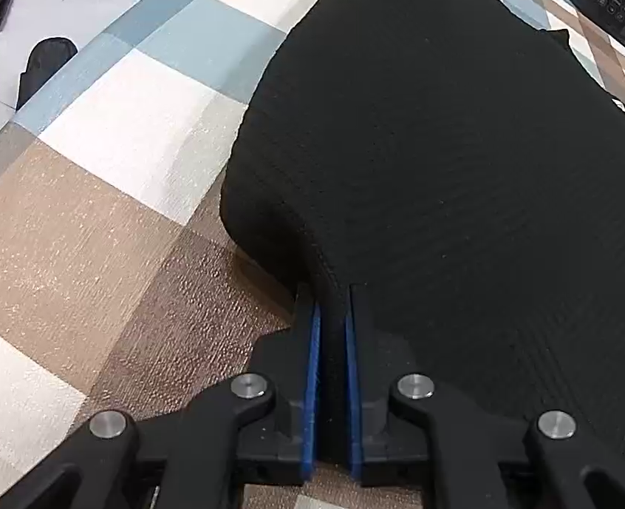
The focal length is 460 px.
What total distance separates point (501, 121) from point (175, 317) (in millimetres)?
178

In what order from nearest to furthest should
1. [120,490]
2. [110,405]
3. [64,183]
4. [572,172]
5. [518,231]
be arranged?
[120,490]
[110,405]
[64,183]
[518,231]
[572,172]

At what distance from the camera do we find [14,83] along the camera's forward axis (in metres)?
0.705

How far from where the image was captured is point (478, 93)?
215 millimetres

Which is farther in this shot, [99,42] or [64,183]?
[99,42]

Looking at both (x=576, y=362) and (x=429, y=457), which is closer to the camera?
(x=429, y=457)

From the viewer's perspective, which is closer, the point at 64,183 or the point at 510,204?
the point at 64,183

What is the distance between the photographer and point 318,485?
0.129 meters

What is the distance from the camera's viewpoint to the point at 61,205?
14.3 cm

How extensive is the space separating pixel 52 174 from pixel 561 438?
16.9 centimetres

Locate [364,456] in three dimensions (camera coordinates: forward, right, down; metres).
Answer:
(0.070, 0.008, 0.033)

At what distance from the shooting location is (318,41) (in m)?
0.196

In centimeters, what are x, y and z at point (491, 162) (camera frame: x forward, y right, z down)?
(19.2, 8.1, -4.0)

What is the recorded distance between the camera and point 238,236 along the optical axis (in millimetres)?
150

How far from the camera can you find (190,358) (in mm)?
136

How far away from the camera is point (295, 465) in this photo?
0.070m

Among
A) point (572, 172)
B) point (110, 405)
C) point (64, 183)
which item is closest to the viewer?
point (110, 405)

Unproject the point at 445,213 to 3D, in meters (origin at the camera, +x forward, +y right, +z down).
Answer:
(0.169, 0.051, -0.015)

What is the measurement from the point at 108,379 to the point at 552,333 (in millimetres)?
157

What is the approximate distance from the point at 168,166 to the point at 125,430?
0.383 feet

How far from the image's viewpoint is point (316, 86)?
179 mm

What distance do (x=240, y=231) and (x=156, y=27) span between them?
0.129 metres

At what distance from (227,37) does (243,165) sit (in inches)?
4.20
